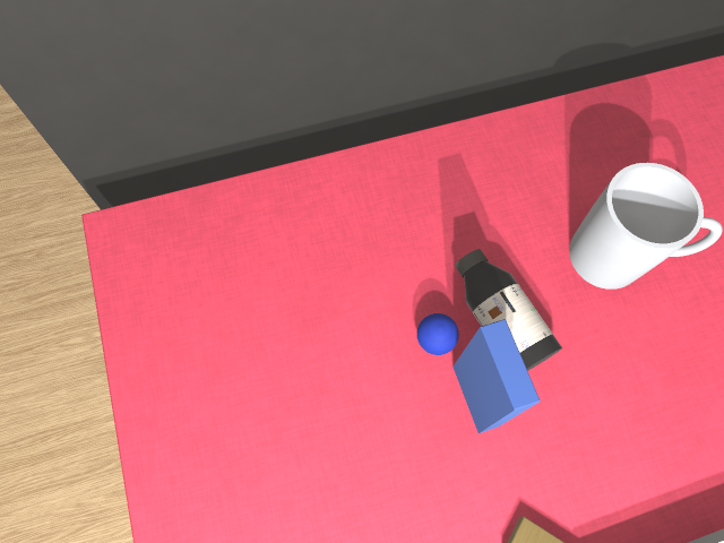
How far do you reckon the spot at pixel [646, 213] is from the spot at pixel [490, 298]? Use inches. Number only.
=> 7.3
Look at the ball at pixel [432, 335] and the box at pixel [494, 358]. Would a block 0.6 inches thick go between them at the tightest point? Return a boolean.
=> false
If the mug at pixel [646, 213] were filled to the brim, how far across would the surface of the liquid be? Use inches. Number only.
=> 3.0
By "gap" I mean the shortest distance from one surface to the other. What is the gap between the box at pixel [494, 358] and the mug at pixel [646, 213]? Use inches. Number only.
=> 5.6
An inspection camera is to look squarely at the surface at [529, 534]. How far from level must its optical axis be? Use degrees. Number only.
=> 90
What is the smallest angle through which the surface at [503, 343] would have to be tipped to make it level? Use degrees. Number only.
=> 0
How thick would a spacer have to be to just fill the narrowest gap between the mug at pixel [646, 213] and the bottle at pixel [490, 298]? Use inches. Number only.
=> 2.8
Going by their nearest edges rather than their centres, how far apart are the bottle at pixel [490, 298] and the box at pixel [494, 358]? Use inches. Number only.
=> 0.8
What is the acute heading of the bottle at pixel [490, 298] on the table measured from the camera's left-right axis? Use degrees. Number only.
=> 60
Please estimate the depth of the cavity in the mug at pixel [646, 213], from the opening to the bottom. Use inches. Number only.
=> 4.1
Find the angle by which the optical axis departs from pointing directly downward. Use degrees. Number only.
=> 21
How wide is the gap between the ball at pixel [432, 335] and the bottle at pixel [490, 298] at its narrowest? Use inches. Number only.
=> 0.8
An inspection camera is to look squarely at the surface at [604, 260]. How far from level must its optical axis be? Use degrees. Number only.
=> 2
